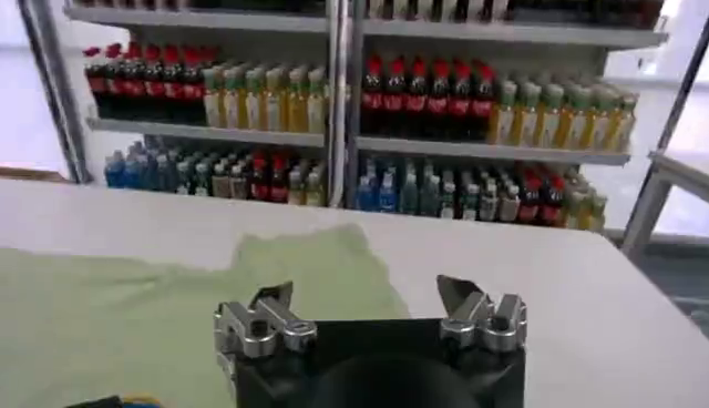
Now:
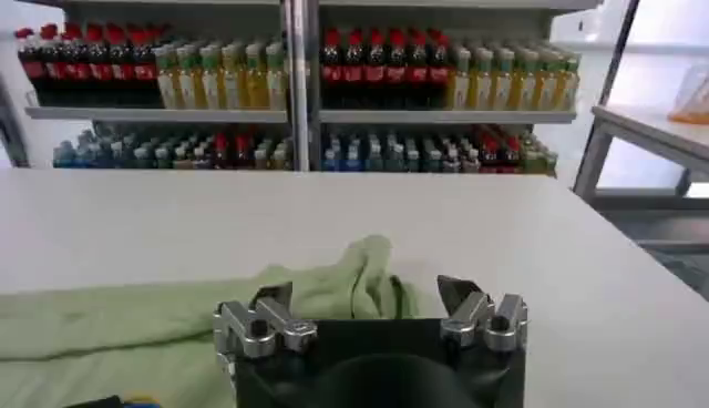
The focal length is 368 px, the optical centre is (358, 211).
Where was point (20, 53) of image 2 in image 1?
[87, 70]
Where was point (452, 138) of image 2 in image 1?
[492, 172]
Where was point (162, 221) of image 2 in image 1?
[181, 249]
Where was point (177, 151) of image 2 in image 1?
[217, 167]
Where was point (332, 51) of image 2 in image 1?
[374, 79]
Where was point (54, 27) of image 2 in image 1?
[119, 46]
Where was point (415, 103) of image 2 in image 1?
[456, 135]
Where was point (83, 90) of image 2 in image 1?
[138, 105]
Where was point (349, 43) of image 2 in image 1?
[391, 72]
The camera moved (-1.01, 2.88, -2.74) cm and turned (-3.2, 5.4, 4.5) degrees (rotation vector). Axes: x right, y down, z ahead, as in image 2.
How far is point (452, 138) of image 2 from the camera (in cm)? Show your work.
Same point in image 1: (492, 172)
Lens distortion: small
With the camera's turn undone = (492, 172) rotated by (3.2, -5.4, -4.5) degrees = (451, 144)
Parallax in y = 144 - 138 = 6 px, too small to triangulate
Estimated depth ≈ 148.0 cm
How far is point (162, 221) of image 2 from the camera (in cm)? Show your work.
Same point in image 1: (181, 249)
Lens distortion: small
With the camera's turn undone = (181, 249) rotated by (3.2, -5.4, -4.5) degrees = (140, 246)
Parallax in y = 246 - 221 = 25 px
Pixels from centre = 246 - 211 = 35 px
Depth = (focal length × move down - pixels from centre × move ahead) / parallax = (368 × 2.88 - 35 × (-2.74)) / 25 = (1059.84 - (-95.9)) / 25 = 1155.74 / 25 = 46.2 cm
